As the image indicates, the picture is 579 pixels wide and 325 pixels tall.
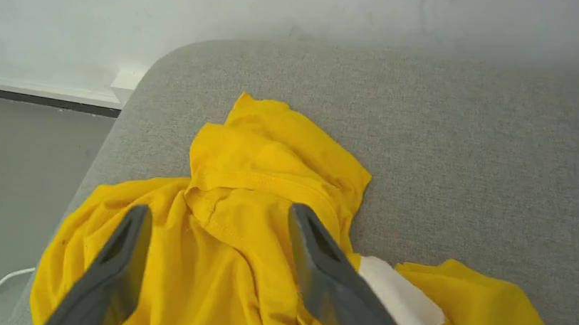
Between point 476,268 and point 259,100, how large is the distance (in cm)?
22.3

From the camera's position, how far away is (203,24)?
0.554m

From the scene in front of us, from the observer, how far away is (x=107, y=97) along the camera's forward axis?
31.87 inches

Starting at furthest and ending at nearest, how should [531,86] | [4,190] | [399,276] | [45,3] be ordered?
[4,190], [45,3], [531,86], [399,276]

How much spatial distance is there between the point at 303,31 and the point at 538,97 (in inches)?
11.66

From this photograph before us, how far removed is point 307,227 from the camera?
0.098 meters

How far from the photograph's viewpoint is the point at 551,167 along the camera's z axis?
0.975 ft

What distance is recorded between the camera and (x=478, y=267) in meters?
0.251

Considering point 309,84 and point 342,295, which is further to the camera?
point 309,84

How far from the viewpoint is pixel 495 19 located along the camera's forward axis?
442 millimetres

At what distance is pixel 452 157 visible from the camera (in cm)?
30.5

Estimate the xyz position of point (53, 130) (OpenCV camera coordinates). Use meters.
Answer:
(-0.622, -0.085, 0.844)

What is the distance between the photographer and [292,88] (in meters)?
0.368

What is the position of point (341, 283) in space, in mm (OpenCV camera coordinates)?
(11, 26, 78)

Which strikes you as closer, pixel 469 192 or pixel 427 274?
pixel 427 274

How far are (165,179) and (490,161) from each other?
0.255 m

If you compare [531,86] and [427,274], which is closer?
[427,274]

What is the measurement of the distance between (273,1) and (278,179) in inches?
14.14

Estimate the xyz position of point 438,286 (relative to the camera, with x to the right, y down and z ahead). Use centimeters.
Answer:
(8.6, 7.3, 22.0)

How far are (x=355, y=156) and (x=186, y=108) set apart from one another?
0.595 ft

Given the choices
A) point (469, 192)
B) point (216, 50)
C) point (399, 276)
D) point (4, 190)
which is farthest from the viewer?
point (4, 190)

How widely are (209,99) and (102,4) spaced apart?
368 millimetres

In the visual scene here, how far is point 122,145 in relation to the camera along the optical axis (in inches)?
13.70
